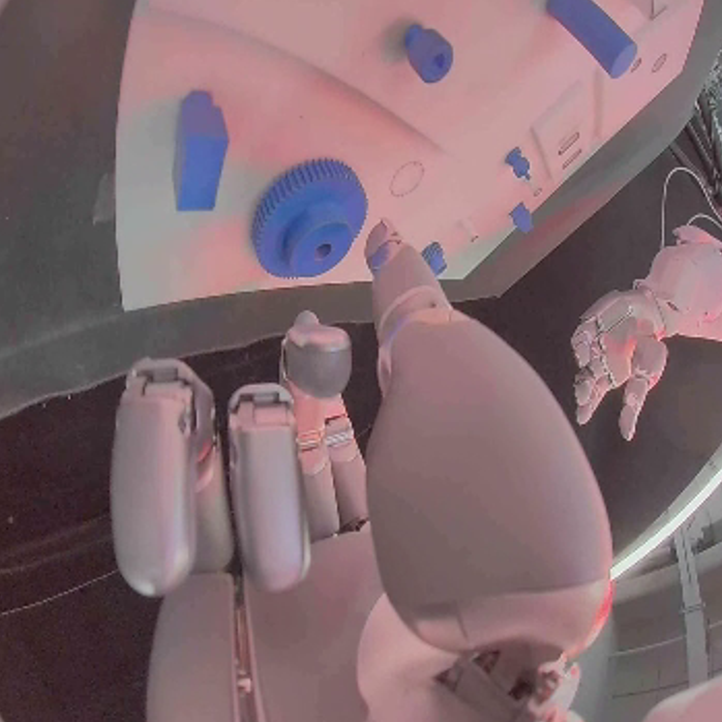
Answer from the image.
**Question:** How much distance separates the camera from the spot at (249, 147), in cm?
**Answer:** Its depth is about 9.2 centimeters.

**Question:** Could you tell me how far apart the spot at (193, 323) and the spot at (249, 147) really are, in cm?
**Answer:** Around 10.6 centimeters.

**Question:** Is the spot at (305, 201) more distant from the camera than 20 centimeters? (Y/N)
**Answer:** N

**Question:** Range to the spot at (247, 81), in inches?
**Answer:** The camera is 2.8 inches from the spot at (247, 81).

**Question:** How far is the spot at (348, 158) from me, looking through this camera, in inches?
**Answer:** It's about 4.7 inches away.

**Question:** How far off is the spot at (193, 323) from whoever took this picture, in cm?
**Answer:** Approximately 16.2 centimeters.

